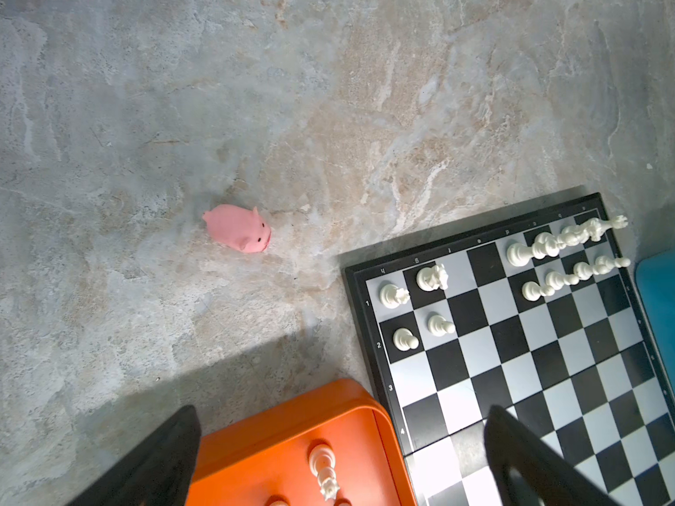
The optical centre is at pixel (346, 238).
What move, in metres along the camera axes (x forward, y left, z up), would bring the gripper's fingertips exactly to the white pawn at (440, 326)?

[0.147, -0.080, -0.008]

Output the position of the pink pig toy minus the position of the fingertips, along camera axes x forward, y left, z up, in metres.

[0.124, 0.076, 0.065]

